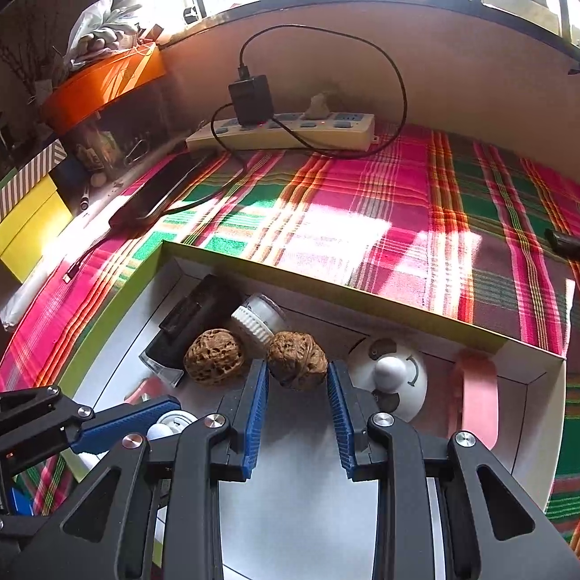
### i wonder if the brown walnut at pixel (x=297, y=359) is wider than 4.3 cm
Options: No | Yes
No

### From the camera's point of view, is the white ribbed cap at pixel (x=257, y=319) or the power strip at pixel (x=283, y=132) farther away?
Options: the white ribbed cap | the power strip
the power strip

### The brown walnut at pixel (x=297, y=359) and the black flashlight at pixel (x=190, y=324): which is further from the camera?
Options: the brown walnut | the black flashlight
the black flashlight

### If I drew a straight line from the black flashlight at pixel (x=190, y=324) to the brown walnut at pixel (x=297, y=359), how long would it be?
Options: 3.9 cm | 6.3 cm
6.3 cm

